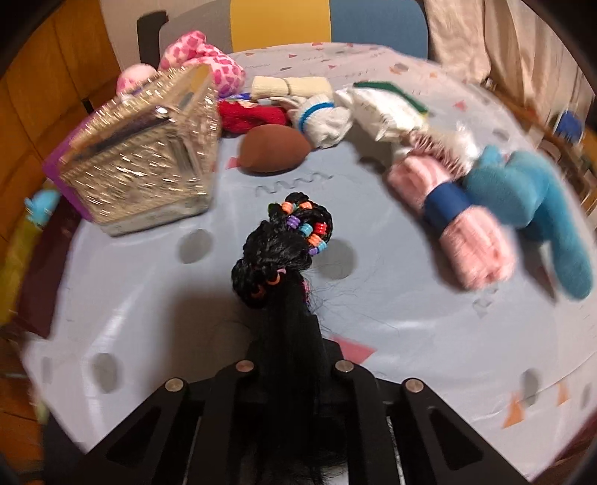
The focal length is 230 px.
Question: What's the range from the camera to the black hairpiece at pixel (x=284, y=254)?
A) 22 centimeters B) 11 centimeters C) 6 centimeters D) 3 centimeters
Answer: B)

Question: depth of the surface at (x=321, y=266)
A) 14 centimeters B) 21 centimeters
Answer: A)

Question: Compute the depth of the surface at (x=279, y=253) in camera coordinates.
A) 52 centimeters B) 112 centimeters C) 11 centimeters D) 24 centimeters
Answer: C)

